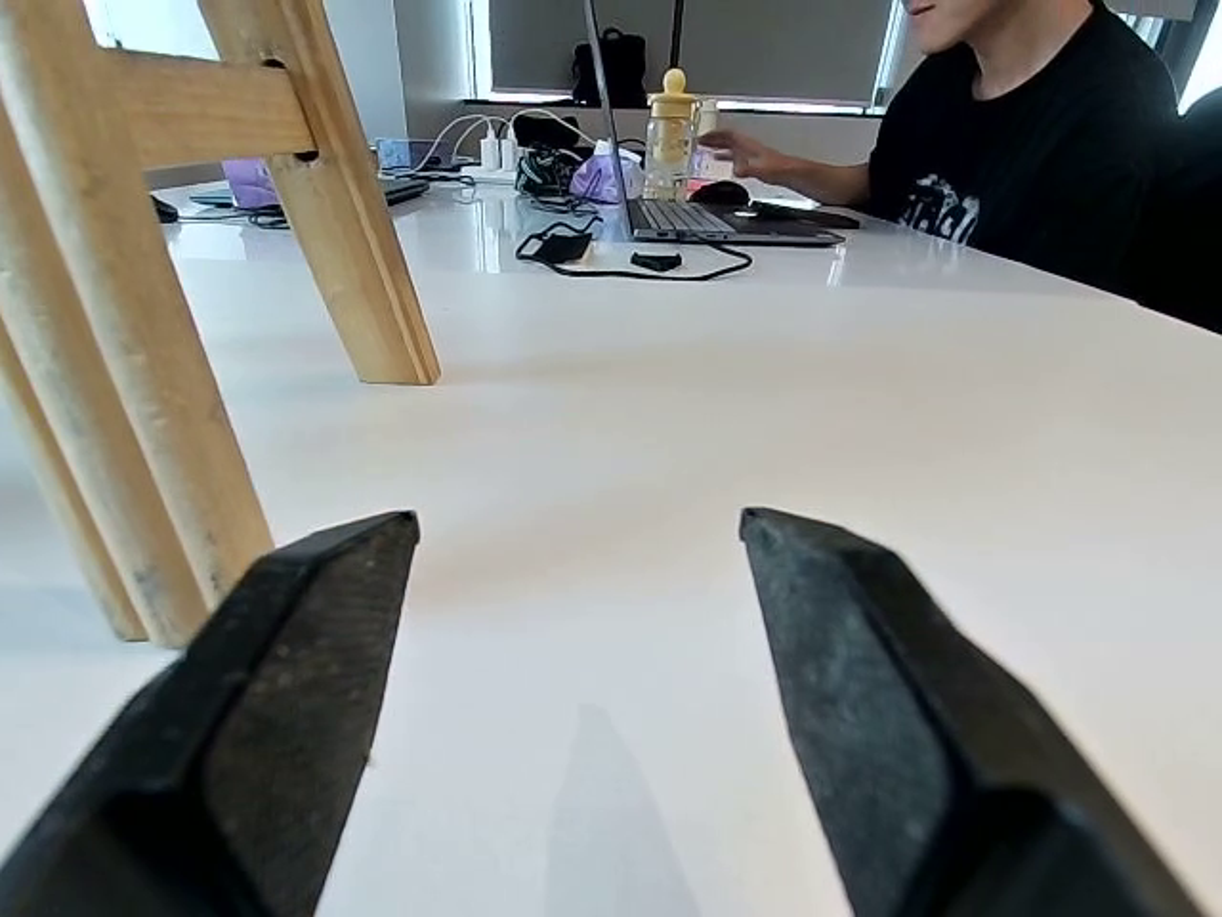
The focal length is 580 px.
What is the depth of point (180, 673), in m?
0.057
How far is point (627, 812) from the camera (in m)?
0.109
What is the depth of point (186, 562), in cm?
13.4
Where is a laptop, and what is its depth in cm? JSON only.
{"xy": [715, 222], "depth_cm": 76.8}
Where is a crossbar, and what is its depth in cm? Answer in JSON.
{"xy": [191, 106], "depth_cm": 15.2}
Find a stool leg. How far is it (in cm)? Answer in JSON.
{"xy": [134, 363], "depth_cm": 11.5}
